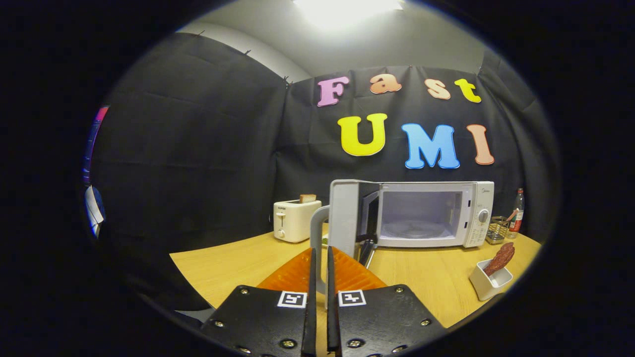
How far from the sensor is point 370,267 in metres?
0.360

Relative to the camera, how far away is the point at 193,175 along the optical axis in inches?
24.59

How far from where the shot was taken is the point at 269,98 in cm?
106.1

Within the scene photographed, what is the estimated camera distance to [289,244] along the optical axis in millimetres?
528

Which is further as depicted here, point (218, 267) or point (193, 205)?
point (193, 205)

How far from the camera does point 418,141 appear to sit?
802mm

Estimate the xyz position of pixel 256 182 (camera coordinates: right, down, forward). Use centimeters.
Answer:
(-43.1, -1.7, 99.3)

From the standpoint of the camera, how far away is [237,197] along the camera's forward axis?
2.855ft

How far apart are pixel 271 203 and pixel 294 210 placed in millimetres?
585

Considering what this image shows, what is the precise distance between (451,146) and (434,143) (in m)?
0.113

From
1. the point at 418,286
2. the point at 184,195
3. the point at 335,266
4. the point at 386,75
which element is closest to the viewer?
the point at 335,266

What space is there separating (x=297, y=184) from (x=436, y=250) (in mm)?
911

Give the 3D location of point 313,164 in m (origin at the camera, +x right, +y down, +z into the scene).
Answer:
(-0.066, -0.153, 1.061)

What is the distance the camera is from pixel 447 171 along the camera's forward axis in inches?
28.45

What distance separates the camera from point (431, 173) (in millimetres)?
766

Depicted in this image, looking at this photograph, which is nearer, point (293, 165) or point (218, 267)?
point (218, 267)

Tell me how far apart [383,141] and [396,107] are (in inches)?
11.92

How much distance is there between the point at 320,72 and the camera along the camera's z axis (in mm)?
2238

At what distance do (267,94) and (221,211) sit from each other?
3.386 ft

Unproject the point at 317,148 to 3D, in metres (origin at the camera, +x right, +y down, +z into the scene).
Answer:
(-0.040, -0.279, 1.056)

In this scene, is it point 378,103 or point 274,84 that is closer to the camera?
point 378,103

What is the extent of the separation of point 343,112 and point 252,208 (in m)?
0.954

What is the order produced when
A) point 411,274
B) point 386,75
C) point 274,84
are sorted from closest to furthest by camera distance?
point 411,274 < point 386,75 < point 274,84
